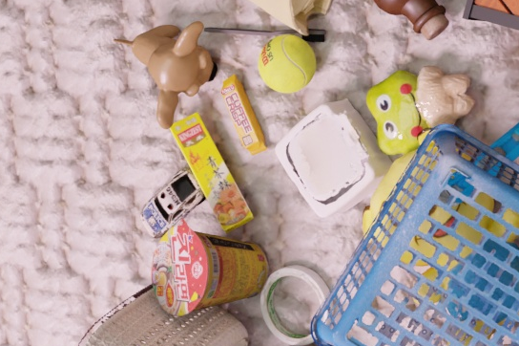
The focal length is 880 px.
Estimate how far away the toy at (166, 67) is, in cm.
104.8
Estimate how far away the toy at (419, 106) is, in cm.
92.9
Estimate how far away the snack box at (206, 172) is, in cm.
106.6
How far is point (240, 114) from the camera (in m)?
1.040
